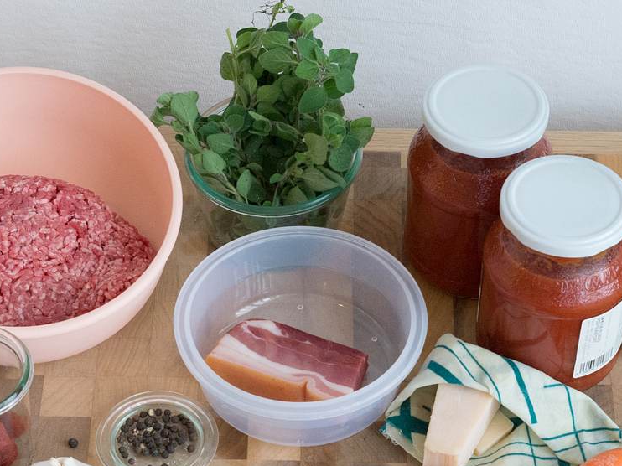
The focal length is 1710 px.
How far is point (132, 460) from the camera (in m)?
1.08
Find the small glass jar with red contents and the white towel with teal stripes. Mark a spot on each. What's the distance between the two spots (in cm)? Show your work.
Small glass jar with red contents: pixel (560, 270), depth ≈ 101.8 cm
White towel with teal stripes: pixel (531, 436), depth ≈ 107.3 cm
Offset across the image ≈ 10.1 cm
Depth offset = 107.3 − 101.8 = 5.5 cm
Straight-line distance = √(offset across the image² + depth offset²) = √(10.1² + 5.5²) = 11.5 cm
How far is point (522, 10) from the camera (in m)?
1.20
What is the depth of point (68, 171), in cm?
119.0
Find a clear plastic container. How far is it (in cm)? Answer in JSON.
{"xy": [309, 303], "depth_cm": 115.4}
